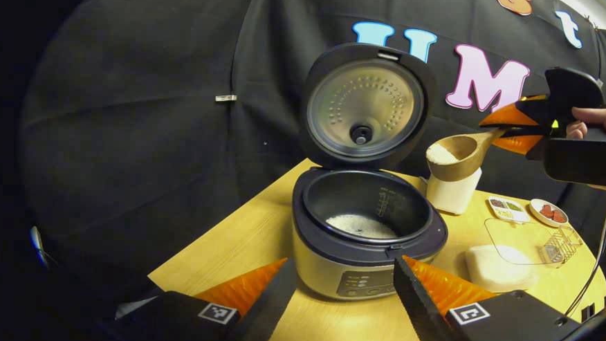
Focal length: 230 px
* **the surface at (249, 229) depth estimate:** 47 centimeters
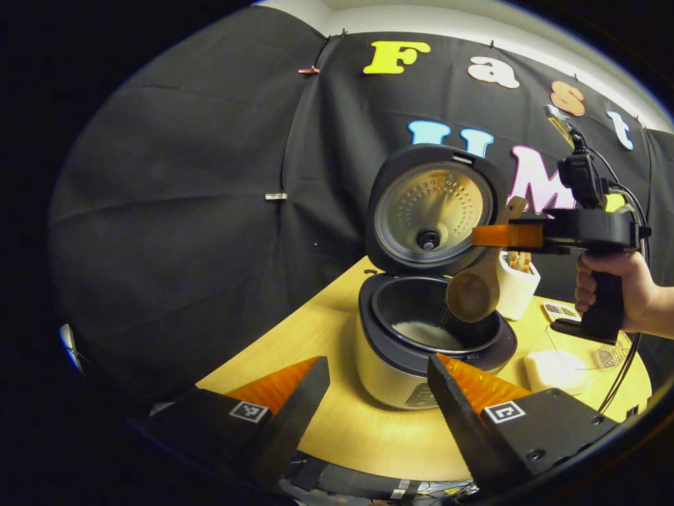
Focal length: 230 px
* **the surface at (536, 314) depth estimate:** 47 centimeters
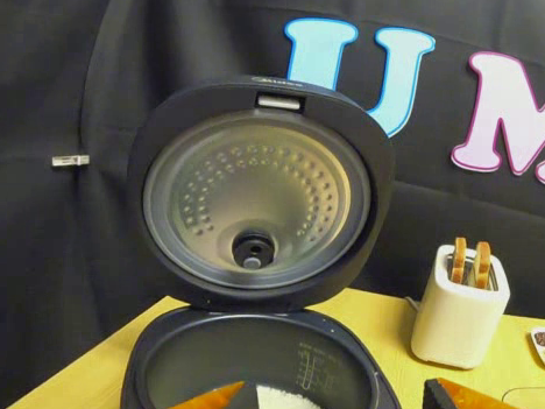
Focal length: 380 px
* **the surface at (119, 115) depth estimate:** 88 centimeters
